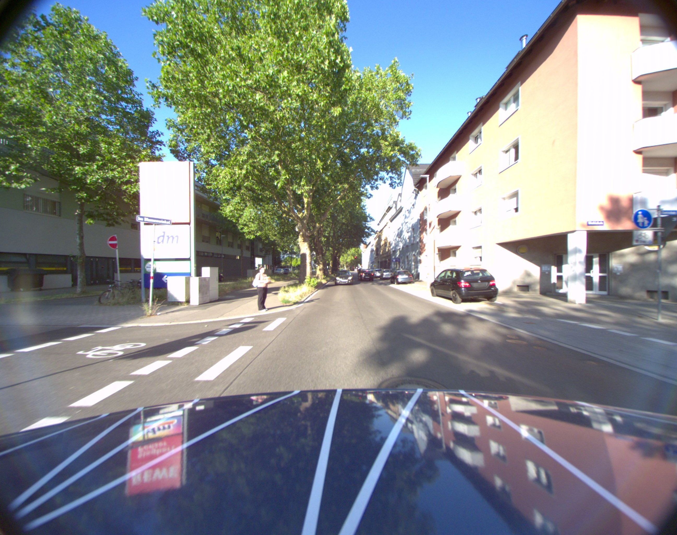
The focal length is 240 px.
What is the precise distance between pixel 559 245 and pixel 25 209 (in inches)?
1266

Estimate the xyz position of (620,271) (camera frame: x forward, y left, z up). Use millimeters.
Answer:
(10853, -12827, -59)

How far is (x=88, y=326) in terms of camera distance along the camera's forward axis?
6895 mm

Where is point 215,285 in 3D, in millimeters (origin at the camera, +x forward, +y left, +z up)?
(10863, 5701, -711)

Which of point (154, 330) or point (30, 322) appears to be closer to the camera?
point (154, 330)

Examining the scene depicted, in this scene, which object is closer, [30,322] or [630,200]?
[30,322]

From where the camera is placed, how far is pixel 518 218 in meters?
12.5

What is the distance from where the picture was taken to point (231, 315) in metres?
8.64

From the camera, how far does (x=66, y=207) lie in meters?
17.6

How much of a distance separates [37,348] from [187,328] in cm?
277

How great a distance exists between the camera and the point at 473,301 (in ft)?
33.8

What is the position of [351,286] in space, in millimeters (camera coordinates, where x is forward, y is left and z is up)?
(21401, -1043, -1500)

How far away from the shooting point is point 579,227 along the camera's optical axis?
9.31 m

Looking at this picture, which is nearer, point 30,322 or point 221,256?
point 30,322

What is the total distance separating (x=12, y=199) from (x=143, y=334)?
1825 cm

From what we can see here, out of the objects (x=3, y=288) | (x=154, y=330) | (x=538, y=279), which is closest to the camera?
(x=154, y=330)

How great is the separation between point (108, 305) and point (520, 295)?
20252 millimetres

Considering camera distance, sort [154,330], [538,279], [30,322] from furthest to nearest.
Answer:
[538,279] → [30,322] → [154,330]

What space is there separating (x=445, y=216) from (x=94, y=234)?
29.3 meters

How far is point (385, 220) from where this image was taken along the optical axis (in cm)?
5696

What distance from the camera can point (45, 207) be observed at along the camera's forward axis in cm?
1651

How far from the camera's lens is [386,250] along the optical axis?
55862 mm

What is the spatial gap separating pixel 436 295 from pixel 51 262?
25.9 m
